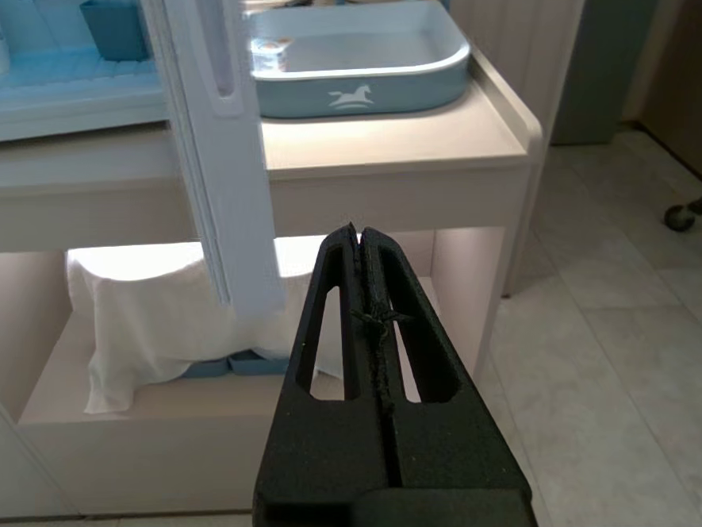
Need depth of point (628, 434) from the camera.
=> 133.7 centimeters.
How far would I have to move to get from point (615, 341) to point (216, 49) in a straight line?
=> 156.6 centimeters.
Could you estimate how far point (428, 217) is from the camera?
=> 64.0 centimeters.
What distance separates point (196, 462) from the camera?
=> 100.0 centimeters.
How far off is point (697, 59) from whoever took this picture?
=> 214.9 centimeters.
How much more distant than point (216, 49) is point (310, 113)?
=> 41.9 centimeters.
